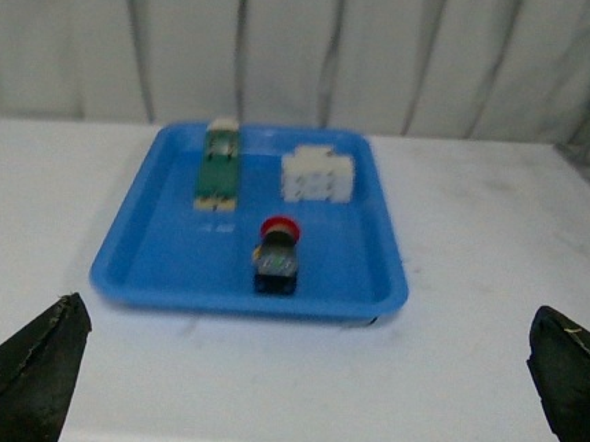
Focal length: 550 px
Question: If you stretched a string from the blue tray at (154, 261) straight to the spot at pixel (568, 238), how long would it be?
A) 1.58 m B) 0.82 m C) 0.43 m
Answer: C)

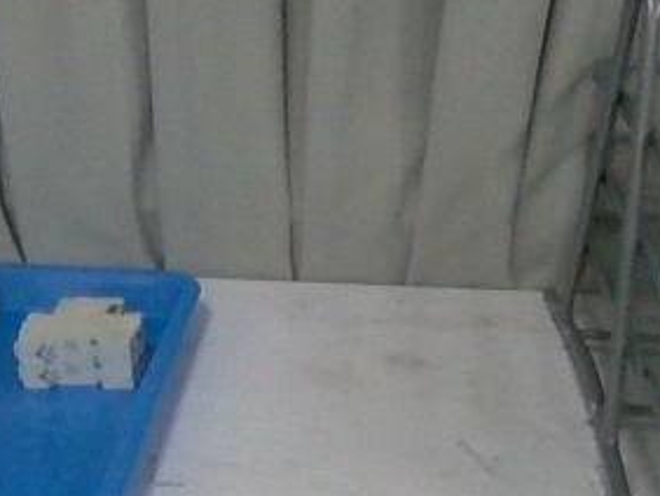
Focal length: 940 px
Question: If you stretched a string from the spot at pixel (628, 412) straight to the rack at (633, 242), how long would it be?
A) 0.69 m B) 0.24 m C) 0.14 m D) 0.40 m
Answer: C)

